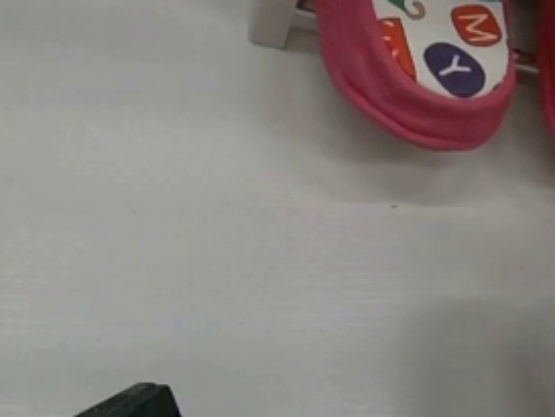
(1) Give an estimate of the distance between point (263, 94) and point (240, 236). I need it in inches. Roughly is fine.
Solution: 3
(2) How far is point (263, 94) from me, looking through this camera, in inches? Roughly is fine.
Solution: 15
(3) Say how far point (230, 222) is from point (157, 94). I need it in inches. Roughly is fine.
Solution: 3
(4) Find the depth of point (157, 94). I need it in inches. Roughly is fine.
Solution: 15
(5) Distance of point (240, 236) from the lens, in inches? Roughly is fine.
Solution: 14
